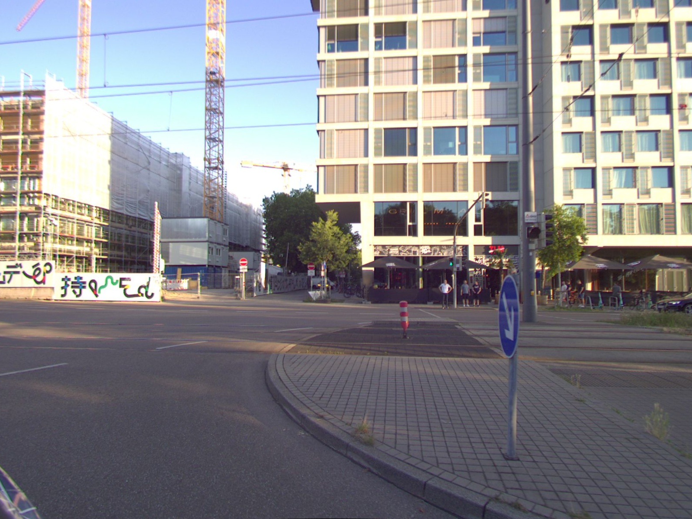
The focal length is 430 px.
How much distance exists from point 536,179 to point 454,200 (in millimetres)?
6876

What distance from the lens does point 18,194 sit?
1687 inches

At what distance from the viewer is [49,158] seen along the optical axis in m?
43.4

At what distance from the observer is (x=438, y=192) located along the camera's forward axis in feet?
122

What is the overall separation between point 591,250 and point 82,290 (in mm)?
39702

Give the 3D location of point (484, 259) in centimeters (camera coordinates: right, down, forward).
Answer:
(1168, 3, 3673)

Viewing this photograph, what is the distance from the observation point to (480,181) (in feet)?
121

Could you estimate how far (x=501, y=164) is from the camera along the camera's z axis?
121 feet

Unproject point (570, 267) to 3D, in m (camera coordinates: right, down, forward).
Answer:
(15.90, 0.52, 31.01)

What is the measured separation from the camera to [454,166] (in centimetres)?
3715

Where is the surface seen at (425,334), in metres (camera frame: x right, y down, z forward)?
(2.04, 1.85, 11.09)

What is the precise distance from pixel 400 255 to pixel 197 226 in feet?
87.8

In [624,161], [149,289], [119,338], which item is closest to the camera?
[119,338]

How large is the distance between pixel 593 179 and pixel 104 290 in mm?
38706

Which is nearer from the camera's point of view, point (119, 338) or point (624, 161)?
point (119, 338)

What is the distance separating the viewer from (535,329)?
1208 cm

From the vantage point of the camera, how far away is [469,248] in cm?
3661

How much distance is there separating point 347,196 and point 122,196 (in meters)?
35.2

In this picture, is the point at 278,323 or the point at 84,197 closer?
the point at 278,323

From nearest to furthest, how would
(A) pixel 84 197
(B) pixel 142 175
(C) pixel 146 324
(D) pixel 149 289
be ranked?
(C) pixel 146 324
(D) pixel 149 289
(A) pixel 84 197
(B) pixel 142 175

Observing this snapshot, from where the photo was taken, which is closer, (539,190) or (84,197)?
(539,190)

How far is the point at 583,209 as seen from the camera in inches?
1358

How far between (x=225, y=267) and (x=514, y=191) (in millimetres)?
37577
